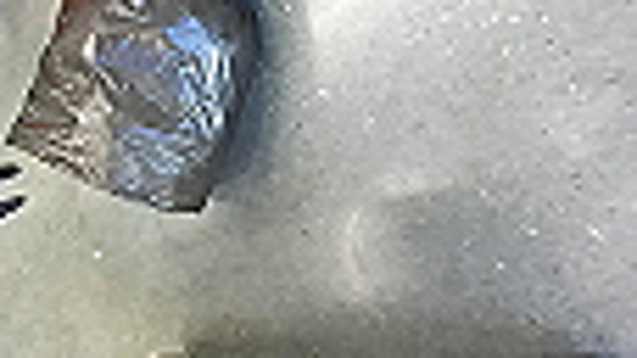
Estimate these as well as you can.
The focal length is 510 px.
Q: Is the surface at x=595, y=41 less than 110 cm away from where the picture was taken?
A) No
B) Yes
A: B
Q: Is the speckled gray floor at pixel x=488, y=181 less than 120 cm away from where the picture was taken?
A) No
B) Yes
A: B
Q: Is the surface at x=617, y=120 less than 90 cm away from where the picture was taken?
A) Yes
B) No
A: A
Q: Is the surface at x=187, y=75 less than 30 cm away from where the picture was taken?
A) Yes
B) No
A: B
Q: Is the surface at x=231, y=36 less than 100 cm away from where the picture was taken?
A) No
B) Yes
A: B
